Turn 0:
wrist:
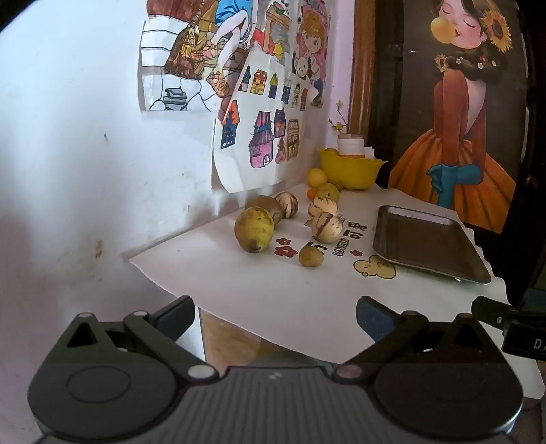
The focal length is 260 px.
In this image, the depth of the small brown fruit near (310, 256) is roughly 0.301 m.
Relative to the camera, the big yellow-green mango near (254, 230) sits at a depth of 0.307 m.
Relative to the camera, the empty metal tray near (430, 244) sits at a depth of 0.409 m.
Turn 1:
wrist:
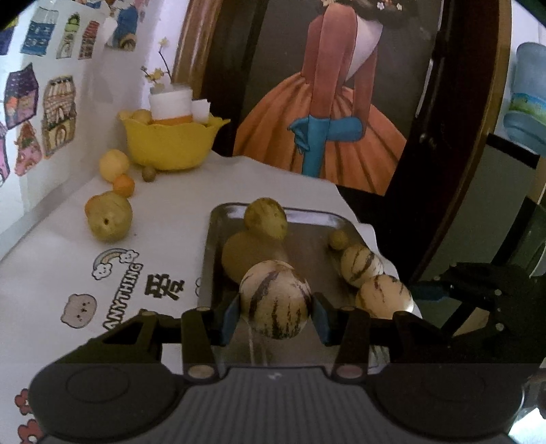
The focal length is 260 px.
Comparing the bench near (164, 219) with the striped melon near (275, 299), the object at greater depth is the bench.
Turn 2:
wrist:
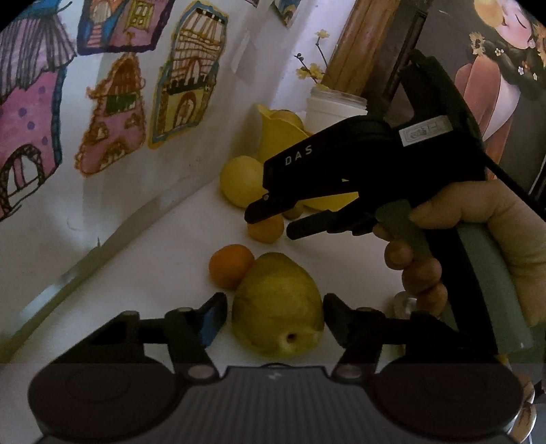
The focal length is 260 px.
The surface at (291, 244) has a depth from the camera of 0.261 m.
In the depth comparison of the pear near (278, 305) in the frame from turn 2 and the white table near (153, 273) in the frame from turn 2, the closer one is the pear.
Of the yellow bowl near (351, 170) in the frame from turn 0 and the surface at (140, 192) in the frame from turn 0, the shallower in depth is the surface at (140, 192) in the frame from turn 0.
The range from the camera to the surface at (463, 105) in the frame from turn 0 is 0.701 m.
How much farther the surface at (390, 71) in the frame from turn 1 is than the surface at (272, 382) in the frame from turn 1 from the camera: 0.600 m.
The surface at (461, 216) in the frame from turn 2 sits 0.105 m from the camera.
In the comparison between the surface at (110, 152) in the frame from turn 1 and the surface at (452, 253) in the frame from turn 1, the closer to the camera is the surface at (110, 152) in the frame from turn 1.
